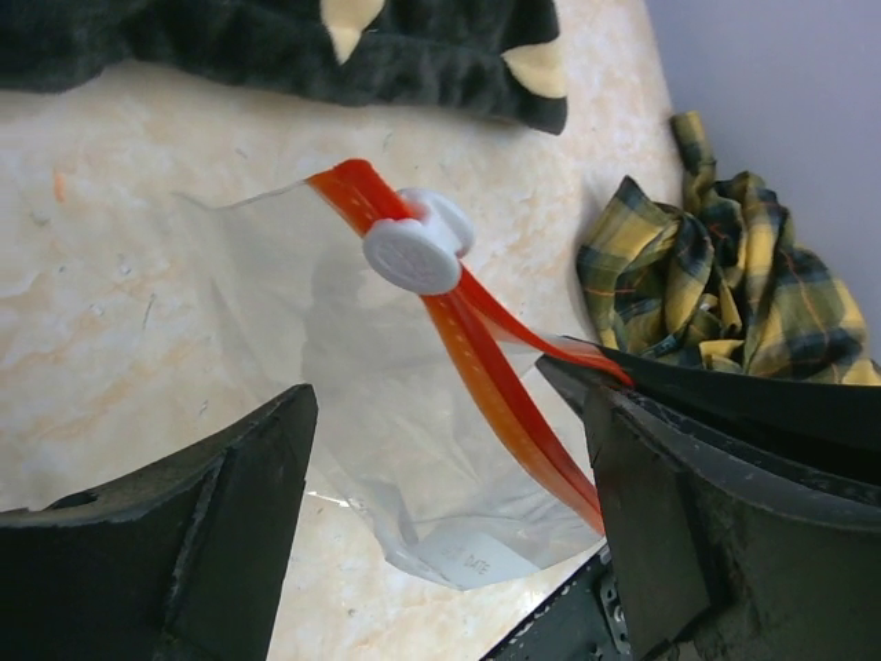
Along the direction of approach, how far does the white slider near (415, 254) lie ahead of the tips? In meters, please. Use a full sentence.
Along the tool axis, the white slider near (415, 254) sits beyond the tool tip by 0.015 m.
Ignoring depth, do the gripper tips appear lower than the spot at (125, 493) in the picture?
No.
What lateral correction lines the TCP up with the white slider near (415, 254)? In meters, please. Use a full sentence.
The horizontal offset in the image from the tool tip to the white slider near (415, 254) is 0.009 m left.
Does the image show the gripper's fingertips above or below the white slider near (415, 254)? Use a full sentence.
In the image, the gripper's fingertips are below the white slider near (415, 254).
